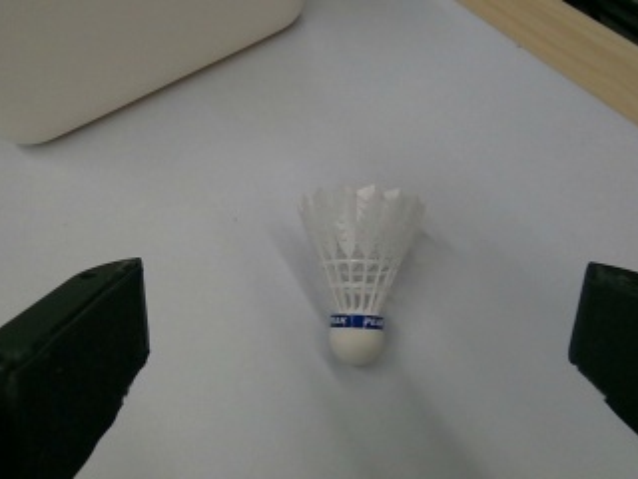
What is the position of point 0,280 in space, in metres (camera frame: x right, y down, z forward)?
(-0.182, 0.023, 0.244)

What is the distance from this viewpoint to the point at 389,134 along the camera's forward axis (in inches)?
11.13

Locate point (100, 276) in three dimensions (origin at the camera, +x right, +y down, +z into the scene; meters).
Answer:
(-0.040, 0.007, 0.078)

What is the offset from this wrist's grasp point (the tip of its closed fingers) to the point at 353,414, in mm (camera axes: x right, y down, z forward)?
(9, 75, 89)

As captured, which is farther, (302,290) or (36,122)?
(36,122)

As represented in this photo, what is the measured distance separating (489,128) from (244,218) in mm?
168

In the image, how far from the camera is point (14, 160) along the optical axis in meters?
0.287

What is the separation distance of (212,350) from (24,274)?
0.123m

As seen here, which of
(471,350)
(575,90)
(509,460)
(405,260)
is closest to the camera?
(509,460)

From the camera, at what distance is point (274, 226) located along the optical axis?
0.253 metres

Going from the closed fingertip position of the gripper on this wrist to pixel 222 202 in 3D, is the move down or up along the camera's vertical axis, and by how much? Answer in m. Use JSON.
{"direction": "up", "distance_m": 0.029}

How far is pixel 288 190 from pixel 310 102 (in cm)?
7.4

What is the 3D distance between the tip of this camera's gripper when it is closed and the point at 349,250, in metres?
0.085

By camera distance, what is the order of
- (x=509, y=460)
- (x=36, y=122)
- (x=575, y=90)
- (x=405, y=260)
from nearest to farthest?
(x=509, y=460), (x=405, y=260), (x=36, y=122), (x=575, y=90)

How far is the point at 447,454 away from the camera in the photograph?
0.628 feet

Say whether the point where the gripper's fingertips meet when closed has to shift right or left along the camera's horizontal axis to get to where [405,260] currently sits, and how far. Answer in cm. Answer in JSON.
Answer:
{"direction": "right", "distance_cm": 4.0}

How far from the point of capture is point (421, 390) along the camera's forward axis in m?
0.206

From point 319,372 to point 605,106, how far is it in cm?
25.4

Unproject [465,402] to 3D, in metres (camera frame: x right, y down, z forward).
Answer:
(0.068, 0.076, 0.203)

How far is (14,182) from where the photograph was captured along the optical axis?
0.278 metres

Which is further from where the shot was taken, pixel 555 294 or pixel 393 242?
pixel 555 294

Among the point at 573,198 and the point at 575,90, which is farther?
the point at 575,90

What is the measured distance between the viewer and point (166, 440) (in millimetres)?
200

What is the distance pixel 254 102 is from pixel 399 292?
16.8cm

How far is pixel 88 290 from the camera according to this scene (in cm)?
7.3

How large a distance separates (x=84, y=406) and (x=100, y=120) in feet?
0.925

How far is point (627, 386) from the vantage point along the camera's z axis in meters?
0.078
